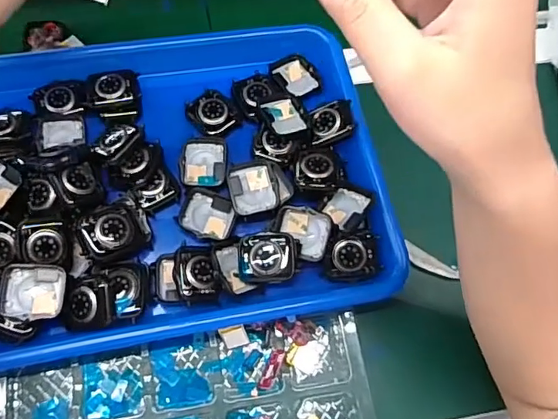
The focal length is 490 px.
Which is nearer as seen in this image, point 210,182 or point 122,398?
point 122,398

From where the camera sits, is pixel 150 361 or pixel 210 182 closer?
pixel 150 361

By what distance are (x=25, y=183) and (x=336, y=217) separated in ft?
0.758

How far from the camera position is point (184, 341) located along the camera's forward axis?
0.353 meters

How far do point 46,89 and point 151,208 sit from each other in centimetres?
13.7

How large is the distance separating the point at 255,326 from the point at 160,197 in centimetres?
12.1

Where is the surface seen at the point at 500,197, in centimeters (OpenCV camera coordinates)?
(8.9, -0.5, 20.6)

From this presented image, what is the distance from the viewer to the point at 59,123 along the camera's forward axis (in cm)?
38.6

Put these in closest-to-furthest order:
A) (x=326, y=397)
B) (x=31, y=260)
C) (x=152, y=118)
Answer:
(x=31, y=260)
(x=326, y=397)
(x=152, y=118)

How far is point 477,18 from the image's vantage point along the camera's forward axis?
0.563 feet

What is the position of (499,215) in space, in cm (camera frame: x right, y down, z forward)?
(9.2, 0.3, 21.3)

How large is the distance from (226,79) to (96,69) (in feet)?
0.408

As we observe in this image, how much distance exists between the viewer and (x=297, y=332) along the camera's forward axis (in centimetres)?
36.3

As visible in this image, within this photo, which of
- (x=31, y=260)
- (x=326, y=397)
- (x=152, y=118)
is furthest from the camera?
(x=152, y=118)

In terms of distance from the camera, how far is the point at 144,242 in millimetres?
351

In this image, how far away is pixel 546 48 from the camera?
49.1 centimetres

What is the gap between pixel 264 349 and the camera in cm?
36.8

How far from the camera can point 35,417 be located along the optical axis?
328 millimetres

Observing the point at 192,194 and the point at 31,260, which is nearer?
the point at 31,260

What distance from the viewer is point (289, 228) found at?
0.373 meters

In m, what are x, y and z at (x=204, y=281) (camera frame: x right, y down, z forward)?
(-0.053, 0.051, 0.345)

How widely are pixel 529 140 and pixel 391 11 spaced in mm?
75

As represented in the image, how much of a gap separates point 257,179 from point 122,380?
0.584 ft
